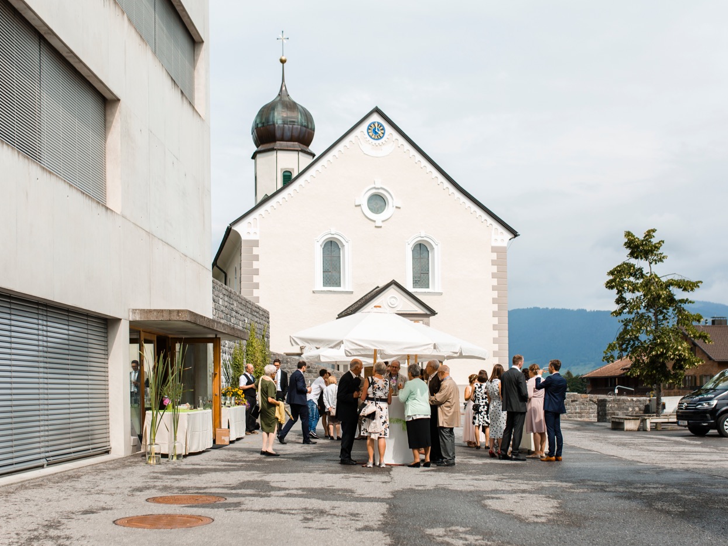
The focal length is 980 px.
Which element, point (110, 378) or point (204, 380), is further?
point (204, 380)

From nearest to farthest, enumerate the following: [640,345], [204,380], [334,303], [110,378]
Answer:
1. [110,378]
2. [204,380]
3. [640,345]
4. [334,303]

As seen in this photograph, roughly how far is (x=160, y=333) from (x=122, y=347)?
3095mm

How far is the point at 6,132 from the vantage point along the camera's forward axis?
41.0ft

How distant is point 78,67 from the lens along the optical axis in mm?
14980

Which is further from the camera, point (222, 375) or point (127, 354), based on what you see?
point (222, 375)

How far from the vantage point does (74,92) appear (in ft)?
49.8

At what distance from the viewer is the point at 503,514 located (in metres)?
9.42

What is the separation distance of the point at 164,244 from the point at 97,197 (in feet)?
11.5

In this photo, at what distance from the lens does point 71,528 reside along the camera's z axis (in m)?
8.16

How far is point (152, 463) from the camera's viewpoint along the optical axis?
1489 cm

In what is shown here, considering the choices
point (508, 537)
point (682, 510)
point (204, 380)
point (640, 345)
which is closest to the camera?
point (508, 537)

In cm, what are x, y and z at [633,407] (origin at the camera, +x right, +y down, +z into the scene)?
(972, 484, 3548)

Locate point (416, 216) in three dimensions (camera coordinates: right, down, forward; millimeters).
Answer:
(2122, -2304, 39986)

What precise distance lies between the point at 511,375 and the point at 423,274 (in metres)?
24.0

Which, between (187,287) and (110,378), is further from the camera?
(187,287)

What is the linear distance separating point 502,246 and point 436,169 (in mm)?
4143

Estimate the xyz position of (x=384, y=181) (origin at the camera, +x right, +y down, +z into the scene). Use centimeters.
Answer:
(83, -369, 3974)

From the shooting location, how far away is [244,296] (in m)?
38.5

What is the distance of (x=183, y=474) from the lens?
1317cm

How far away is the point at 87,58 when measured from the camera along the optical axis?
15.0 meters

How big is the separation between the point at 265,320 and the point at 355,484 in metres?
21.6

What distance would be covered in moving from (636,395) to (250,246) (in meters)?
48.6
